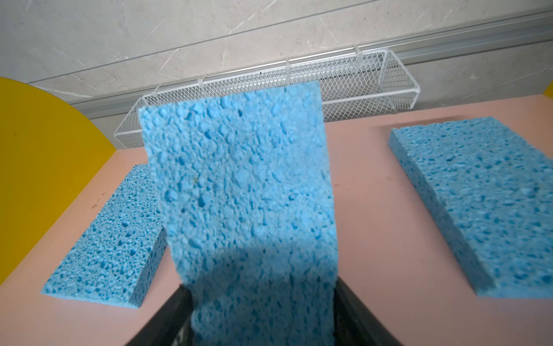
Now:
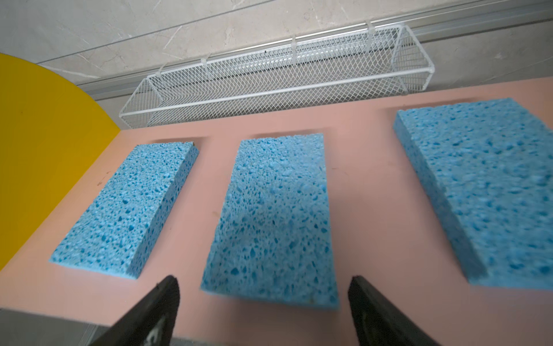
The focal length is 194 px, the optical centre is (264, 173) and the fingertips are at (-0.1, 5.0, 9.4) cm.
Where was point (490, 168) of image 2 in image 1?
[483, 182]
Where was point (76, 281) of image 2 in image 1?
[72, 314]
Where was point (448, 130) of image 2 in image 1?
[441, 146]
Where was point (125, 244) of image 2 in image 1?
[127, 270]
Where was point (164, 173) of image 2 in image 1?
[165, 193]
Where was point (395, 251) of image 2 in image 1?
[403, 266]
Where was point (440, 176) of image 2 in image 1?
[438, 190]
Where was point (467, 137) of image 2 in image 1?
[458, 153]
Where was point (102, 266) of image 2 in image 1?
[102, 296]
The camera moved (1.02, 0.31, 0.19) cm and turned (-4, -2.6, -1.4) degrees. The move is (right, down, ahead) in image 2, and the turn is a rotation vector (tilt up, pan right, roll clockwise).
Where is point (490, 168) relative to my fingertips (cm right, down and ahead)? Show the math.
Same point in image 1: (483, 182)
Lens distortion: small
With the camera's turn undone = (483, 182) rotated by (4, 2.6, 1.4) degrees = (504, 174)
Parallax in x = 504 − 490 = 14 px
Pixels from centre = 504 − 264 = 240 px
Depth = (focal length × move right − pixels from centre × move ahead) ÷ parallax = (194 × 1.02 − 240 × 0.19) ÷ 14 = (197.88 − 45.6) ÷ 14 = 152.28 ÷ 14 = 10.9 cm
Right of the camera = (x − centre x) × depth ÷ focal length = (490 − 264) × 10.9 ÷ 194 = 12.7 cm
Down from the camera = (y − centre y) × depth ÷ focal length = (168 − 173) × 10.9 ÷ 194 = -0.3 cm
Offset = (right, down, depth) − fingertips = (12.7, -0.3, 10.9) − (-0.1, 5.0, 9.4) = (12.8, -5.3, 1.5) cm
Between the fingers? no
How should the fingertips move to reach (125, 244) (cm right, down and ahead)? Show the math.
Same point in image 1: (127, 270)
Lens distortion: small
With the camera's turn undone = (127, 270) rotated by (4, 2.6, 1.4) degrees = (142, 248)
Parallax in x = 142 − 125 = 17 px
Pixels from centre = 142 − 264 = -122 px
Depth = (focal length × move right − pixels from centre × move ahead) ÷ parallax = (194 × 1.02 − (-122) × 0.19) ÷ 17 = (197.88 − (-23.18)) ÷ 17 = 221.06 ÷ 17 = 13.0 cm
Right of the camera ≈ -9.3 cm
Down from the camera ≈ 4.5 cm
Offset = (right, down, depth) − fingertips = (-9.3, 4.5, 13.0) − (-0.1, 5.0, 9.4) = (-9.2, -0.5, 3.6) cm
Between the fingers? no
